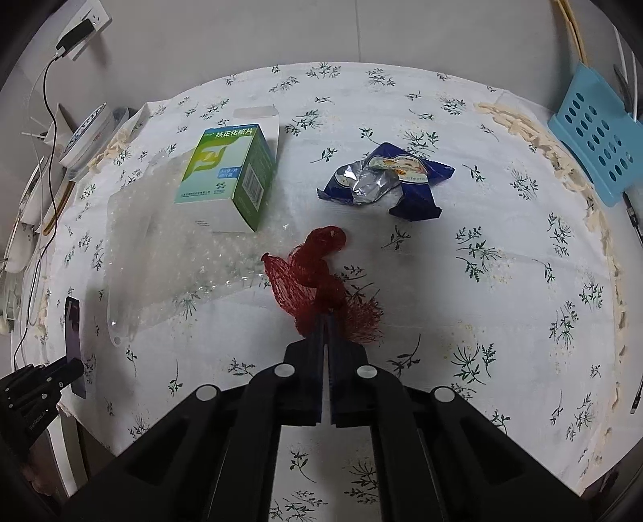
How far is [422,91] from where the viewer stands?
0.780ft

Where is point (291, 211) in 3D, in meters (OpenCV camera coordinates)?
(-0.029, -0.040, 0.193)

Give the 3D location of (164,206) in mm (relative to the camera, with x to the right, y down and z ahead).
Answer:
(-170, -58, 214)

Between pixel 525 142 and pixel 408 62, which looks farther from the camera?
pixel 408 62

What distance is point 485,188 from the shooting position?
0.595 feet

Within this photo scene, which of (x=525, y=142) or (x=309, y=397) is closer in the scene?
(x=309, y=397)

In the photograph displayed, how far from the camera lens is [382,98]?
237mm

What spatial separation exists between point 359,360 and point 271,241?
124 millimetres

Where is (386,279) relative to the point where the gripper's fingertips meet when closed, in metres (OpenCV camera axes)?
(0.039, -0.025, 0.037)

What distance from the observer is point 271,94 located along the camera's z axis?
0.867ft

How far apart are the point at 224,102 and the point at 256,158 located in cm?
20.8

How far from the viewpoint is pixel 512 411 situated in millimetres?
118

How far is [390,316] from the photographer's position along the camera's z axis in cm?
15.7

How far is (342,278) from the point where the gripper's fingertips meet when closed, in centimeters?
4.9

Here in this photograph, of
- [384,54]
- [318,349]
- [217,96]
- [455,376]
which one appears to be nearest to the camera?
[318,349]

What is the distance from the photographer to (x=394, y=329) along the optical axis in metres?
0.154

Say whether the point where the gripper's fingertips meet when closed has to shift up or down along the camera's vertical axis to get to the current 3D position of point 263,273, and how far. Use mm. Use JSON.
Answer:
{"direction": "up", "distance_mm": 28}

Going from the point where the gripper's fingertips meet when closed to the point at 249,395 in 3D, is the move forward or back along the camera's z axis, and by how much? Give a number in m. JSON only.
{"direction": "back", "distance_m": 0.066}

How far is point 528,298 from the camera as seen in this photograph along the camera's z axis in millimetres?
145

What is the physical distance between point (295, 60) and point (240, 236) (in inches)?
11.45

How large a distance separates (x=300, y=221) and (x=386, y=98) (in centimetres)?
18.8

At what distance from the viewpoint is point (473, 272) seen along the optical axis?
159 millimetres

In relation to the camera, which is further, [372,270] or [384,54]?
[384,54]

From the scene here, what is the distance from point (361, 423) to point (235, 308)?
13.2 cm

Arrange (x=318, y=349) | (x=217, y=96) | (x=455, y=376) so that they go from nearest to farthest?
(x=318, y=349) < (x=455, y=376) < (x=217, y=96)

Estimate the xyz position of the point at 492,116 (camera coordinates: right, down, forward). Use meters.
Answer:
(0.203, -0.179, 0.214)

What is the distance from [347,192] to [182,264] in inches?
5.87
